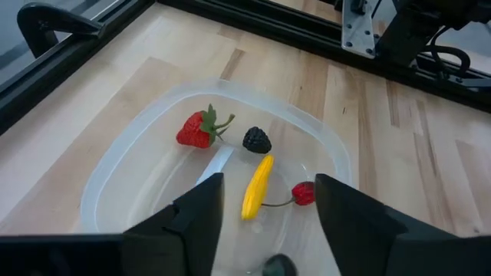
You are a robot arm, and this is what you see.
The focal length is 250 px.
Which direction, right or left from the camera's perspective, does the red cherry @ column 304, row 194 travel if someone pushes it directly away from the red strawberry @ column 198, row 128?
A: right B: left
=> A: right
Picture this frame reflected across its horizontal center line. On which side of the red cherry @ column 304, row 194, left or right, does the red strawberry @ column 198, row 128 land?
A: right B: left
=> B: left
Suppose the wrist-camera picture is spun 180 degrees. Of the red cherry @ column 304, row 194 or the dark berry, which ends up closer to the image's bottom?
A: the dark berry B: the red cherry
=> A: the dark berry
